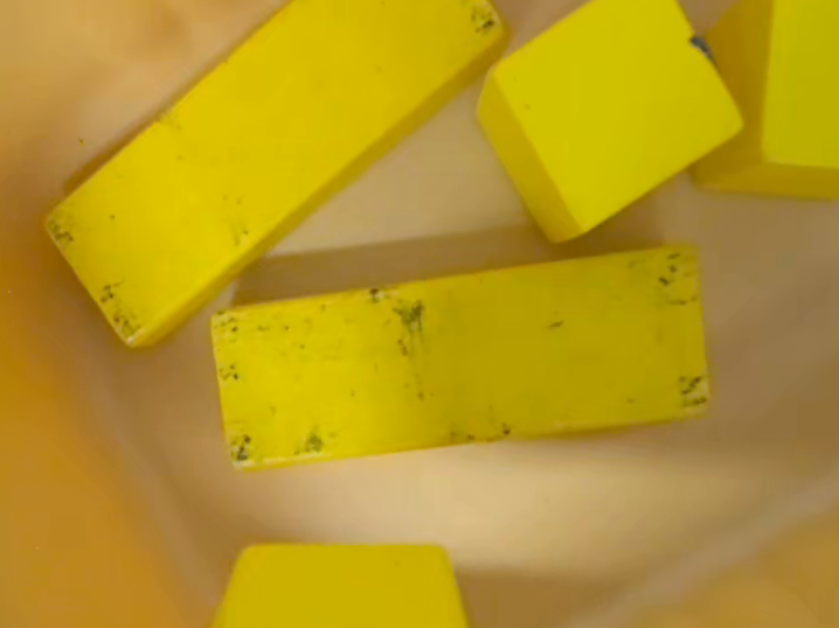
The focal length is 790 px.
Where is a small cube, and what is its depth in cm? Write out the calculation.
Position in the image: (609, 103)
Edge pixels: (552, 27), (656, 187)
Size in pixels = √((656 − 552)² + (187 − 27)²) = 191 px
True size ≈ 2.9 cm
Distance = focal length × true size / size in pixels = 790 × 2.9 / 191 = 12.0 cm
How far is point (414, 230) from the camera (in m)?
0.16
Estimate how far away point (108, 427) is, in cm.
16.1
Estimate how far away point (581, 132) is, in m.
0.13
